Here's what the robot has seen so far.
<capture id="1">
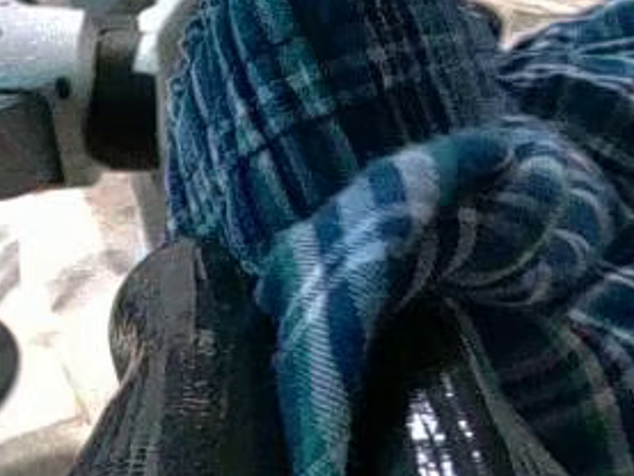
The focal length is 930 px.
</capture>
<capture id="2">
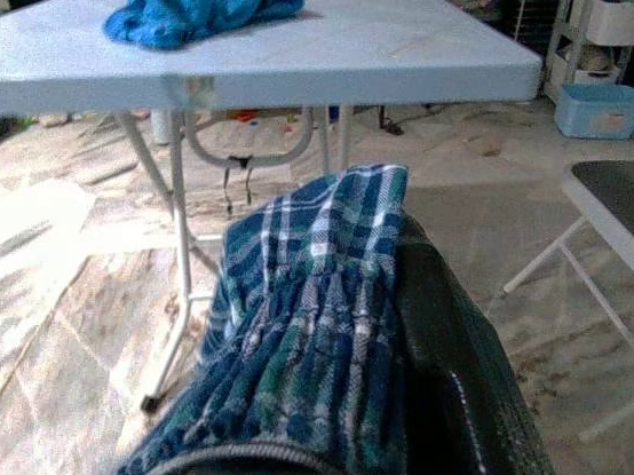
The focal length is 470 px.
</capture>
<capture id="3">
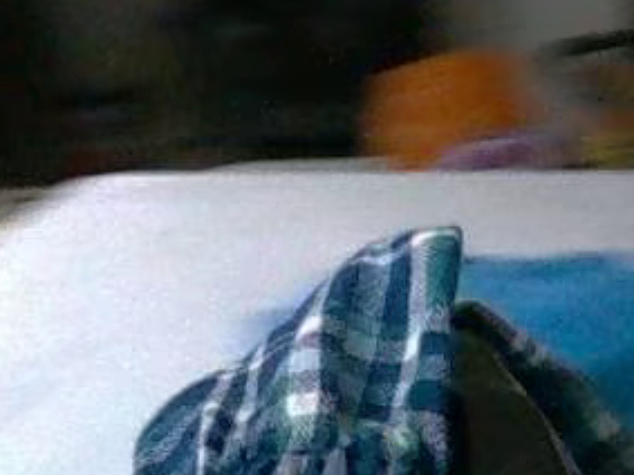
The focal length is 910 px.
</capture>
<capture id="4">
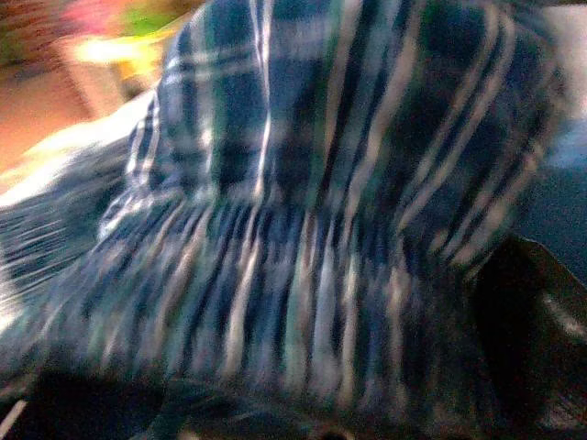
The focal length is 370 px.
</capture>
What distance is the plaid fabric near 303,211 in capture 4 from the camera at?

6.8 cm

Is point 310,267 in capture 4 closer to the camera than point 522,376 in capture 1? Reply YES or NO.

YES

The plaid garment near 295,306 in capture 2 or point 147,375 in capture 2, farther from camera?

point 147,375 in capture 2

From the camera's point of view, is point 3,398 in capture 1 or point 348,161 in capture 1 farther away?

point 3,398 in capture 1

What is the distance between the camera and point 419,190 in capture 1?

7.7 cm

